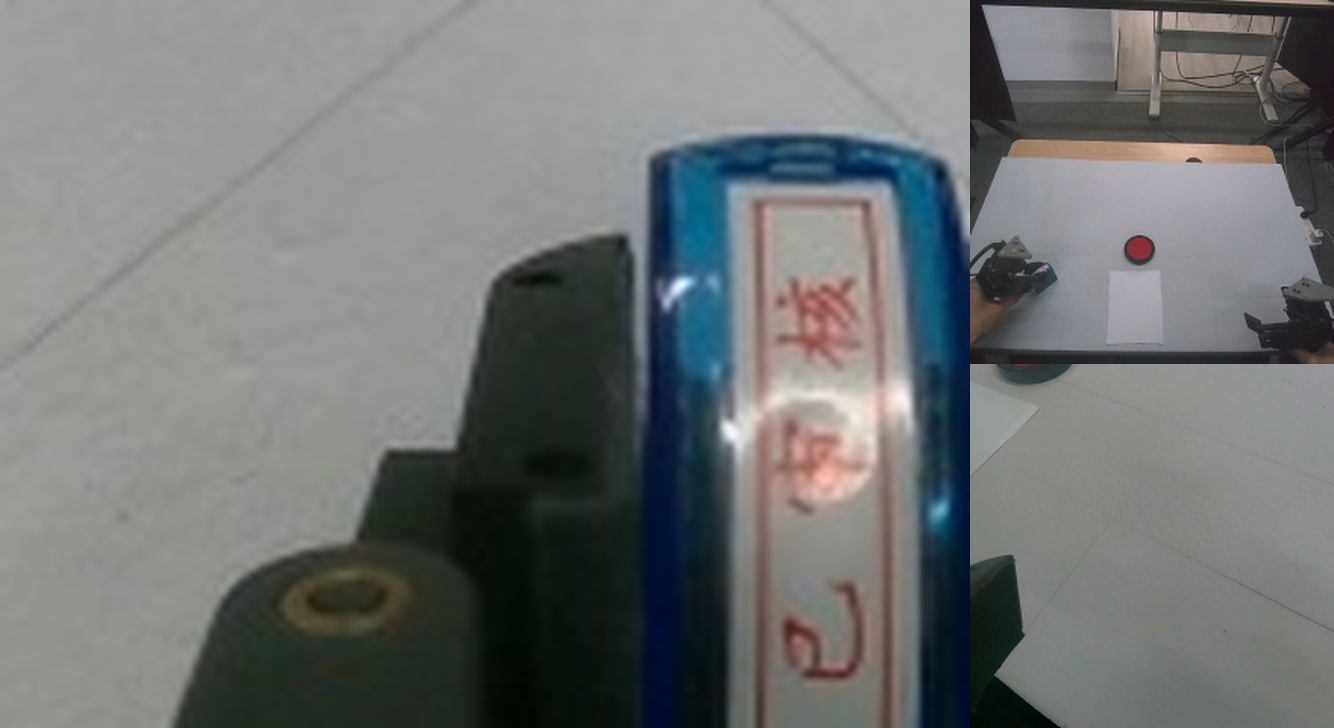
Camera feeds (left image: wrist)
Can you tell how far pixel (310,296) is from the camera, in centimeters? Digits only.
15.5
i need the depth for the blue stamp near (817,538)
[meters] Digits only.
0.097
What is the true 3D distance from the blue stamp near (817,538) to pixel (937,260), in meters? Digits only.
0.022
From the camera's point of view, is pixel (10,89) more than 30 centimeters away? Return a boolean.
False
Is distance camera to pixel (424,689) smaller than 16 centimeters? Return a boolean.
True
